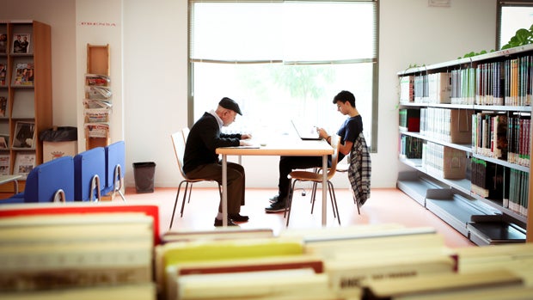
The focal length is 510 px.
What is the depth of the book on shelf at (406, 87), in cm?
629.9
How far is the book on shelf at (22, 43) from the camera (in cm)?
620.7
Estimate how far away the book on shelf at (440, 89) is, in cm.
518.4
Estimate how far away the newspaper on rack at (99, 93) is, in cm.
601.2
